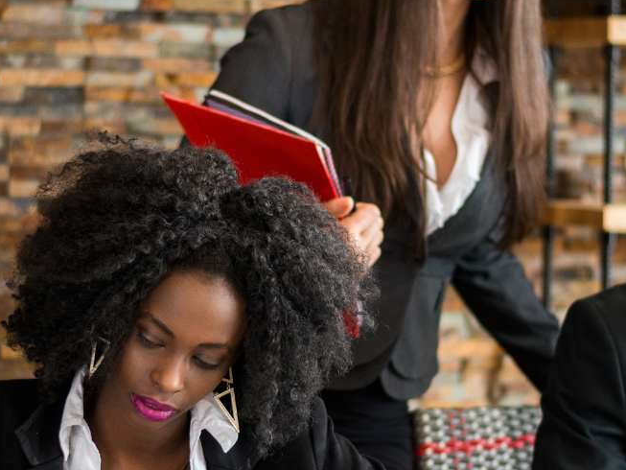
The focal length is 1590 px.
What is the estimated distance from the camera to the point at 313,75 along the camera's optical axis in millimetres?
2465

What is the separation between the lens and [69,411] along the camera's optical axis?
5.74ft

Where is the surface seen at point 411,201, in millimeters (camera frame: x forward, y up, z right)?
(2443, 51, 152)

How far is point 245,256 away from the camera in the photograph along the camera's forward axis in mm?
1770

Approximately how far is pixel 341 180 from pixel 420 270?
0.65 feet

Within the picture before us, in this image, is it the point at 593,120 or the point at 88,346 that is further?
the point at 593,120

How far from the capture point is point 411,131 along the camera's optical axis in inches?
96.8

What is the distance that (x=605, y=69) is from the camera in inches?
167

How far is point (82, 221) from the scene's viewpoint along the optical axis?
5.88 ft

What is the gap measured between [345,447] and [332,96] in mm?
765

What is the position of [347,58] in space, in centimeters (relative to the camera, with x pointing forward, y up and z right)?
(246, 27, 5)

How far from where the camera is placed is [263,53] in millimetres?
2422

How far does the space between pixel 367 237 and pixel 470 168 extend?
0.36 metres

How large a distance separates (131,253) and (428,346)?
0.90 m

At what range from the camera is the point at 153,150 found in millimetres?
1858

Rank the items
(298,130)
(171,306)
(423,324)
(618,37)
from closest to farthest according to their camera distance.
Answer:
1. (171,306)
2. (298,130)
3. (423,324)
4. (618,37)

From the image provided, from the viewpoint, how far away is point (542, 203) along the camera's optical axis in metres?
2.63

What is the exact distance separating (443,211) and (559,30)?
162cm

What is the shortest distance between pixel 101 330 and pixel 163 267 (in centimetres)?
10

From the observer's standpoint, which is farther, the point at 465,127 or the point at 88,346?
the point at 465,127

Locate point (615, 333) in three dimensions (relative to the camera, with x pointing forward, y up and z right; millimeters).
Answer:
(2003, -124, 382)

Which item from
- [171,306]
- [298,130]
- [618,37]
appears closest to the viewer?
[171,306]

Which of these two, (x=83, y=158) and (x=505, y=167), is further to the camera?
(x=505, y=167)
